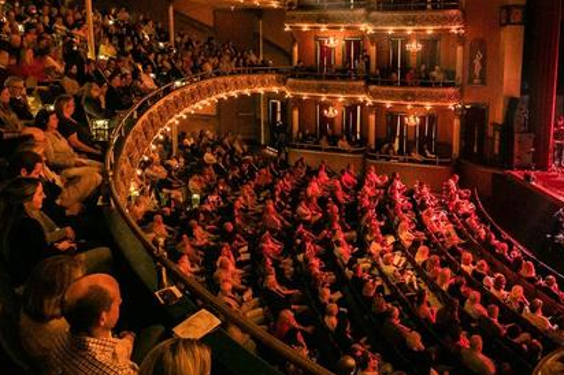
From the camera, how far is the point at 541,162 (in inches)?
763

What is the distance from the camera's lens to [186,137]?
20199 mm

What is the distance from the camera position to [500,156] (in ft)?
66.4

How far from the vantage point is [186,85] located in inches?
680

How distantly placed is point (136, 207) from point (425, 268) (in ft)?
20.6

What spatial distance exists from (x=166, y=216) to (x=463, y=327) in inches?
239

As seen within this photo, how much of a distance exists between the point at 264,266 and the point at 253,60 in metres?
18.3

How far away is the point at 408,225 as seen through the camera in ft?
46.1

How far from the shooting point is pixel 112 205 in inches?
232

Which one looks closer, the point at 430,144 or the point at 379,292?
the point at 379,292

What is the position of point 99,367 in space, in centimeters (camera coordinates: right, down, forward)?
(-84, 82, 249)

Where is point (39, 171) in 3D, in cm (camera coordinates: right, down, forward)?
(-218, -15, 482)

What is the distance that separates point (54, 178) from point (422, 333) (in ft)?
20.3

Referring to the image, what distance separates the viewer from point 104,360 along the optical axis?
8.20 feet

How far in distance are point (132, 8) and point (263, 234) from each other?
63.8 feet

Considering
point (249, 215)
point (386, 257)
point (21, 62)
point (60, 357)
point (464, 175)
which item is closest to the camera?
point (60, 357)

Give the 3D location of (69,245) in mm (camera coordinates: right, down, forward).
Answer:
(-1767, 480, 4476)

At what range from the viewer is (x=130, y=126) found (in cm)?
1078

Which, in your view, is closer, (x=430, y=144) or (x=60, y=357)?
(x=60, y=357)

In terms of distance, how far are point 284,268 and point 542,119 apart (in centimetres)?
1365

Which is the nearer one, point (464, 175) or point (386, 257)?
point (386, 257)

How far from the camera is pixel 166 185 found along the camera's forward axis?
600 inches

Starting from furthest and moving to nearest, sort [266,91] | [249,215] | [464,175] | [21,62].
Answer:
[266,91] > [464,175] > [249,215] > [21,62]
